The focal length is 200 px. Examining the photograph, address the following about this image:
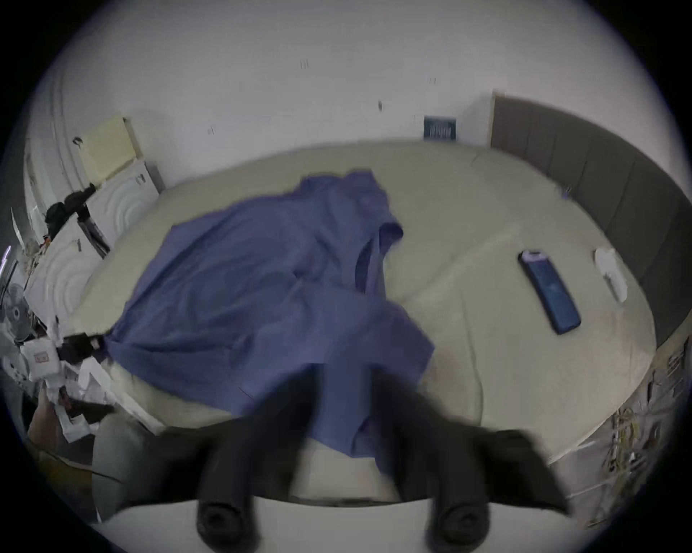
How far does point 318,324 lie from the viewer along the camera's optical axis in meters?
0.21

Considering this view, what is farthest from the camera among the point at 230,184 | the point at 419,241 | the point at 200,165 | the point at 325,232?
the point at 200,165

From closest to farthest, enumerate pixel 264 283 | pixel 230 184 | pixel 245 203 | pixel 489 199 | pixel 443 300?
pixel 443 300
pixel 264 283
pixel 489 199
pixel 245 203
pixel 230 184

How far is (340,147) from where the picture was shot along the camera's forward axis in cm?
80.6

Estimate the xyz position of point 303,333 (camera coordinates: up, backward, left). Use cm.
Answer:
(-5.9, -20.3, 4.4)

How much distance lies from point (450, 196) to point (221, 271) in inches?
19.11

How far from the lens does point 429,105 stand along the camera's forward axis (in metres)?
0.74

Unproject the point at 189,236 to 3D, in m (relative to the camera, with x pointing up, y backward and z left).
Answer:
(0.098, -0.400, 0.381)

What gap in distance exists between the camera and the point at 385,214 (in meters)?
0.36

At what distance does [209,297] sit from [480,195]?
0.59m

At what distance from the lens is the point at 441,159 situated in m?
0.58

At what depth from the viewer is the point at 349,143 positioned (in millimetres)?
856

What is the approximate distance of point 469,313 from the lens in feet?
0.73

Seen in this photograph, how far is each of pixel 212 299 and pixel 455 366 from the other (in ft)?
1.12

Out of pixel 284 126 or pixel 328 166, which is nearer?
pixel 328 166

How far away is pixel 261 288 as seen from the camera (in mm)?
275

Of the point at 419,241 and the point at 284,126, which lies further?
the point at 284,126

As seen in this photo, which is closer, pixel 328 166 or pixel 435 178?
pixel 435 178

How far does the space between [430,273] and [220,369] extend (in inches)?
11.50

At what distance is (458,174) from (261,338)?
23.99 inches

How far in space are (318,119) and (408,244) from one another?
0.97 meters

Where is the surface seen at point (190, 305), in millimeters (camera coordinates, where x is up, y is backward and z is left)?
(-46, -269, 252)

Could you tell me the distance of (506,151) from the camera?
0.62m
